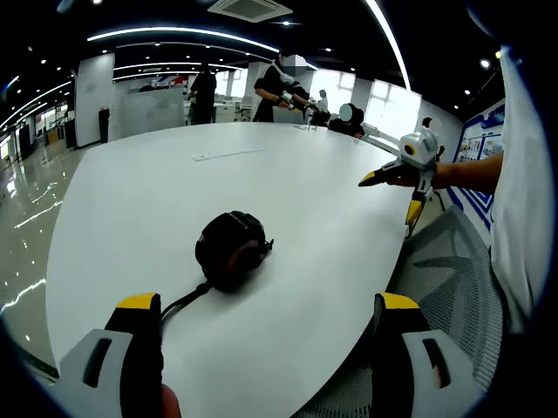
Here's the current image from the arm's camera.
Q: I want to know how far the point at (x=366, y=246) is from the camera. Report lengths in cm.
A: Depth: 32.4 centimeters.
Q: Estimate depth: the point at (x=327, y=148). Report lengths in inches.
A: Looks like 38.0 inches.
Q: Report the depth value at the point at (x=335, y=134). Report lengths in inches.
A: 62.2 inches.
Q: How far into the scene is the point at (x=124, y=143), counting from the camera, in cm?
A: 62.5 centimeters or so.
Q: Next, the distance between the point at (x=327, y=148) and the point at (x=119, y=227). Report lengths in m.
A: roughly 0.998 meters
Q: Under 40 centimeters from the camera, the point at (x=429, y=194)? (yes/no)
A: yes
